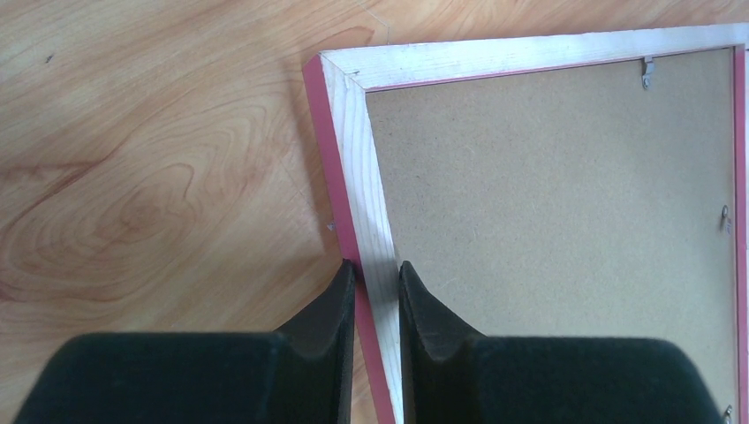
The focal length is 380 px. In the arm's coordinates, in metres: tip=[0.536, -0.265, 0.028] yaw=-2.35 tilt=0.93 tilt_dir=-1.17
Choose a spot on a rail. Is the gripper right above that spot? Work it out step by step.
Rail: pixel (375, 265)
Where the gripper would land: (379, 263)
Error right in the image: about -0.004 m
Error up in the image: about -0.001 m
Image right, in the arm's axes = (cos(yaw), sin(yaw)) = (cos(-2.35), sin(-2.35)) = (-0.703, -0.711)
Image up, in the arm's axes = (-sin(yaw), cos(yaw)) = (0.711, -0.703)
Move = error right * image right + error up * image up = -0.004 * (-0.703, -0.711) + (-0.001) * (0.711, -0.703) = (0.002, 0.004) m
Goal = tip + move = (0.536, -0.265) + (0.002, 0.004) = (0.538, -0.261) m
Distance to move = sqrt(0.002^2 + 0.004^2) = 0.004 m
Lined up (within 0.02 m)? 0.004 < 0.02, so yes
